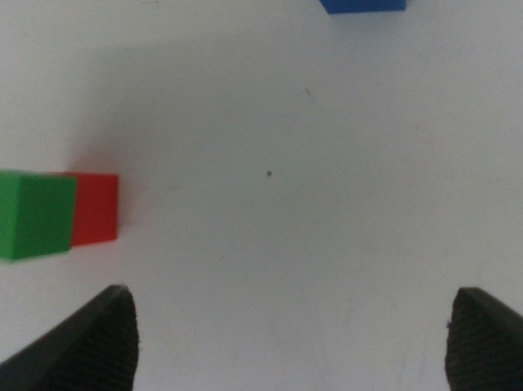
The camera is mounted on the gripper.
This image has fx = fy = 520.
Q1. Claim one: the green cube located at 14,204 sits left of the red cube located at 97,185. Claim two: the green cube located at 14,204 sits right of the red cube located at 97,185. Which claim is true, the second claim or the first claim?
a: the second claim
b: the first claim
A1. b

Q2. If an outpainting tool extended the scene outward past the green cube located at 14,204, away from the red cube located at 97,185, which border would grow, left or right?
a: right
b: left
A2. b

